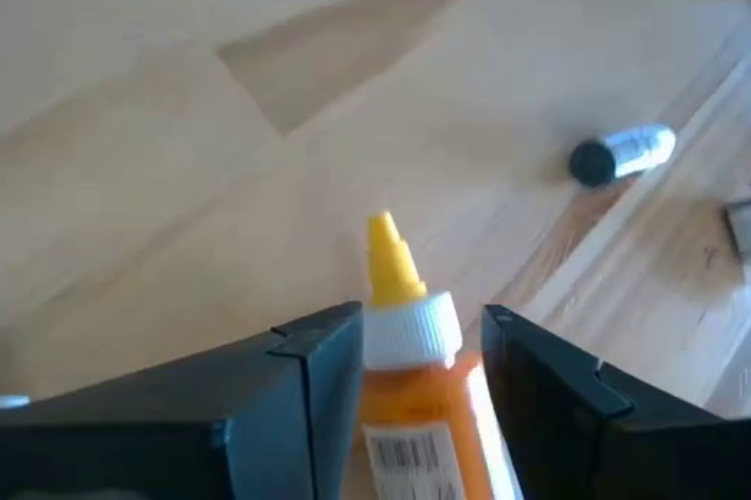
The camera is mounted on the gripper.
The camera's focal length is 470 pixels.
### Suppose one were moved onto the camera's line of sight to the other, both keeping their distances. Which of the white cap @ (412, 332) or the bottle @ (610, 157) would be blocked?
the bottle

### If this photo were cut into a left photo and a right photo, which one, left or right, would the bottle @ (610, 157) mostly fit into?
right

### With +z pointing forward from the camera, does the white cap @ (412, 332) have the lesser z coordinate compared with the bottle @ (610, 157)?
yes

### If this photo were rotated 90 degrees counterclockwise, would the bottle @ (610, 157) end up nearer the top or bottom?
top

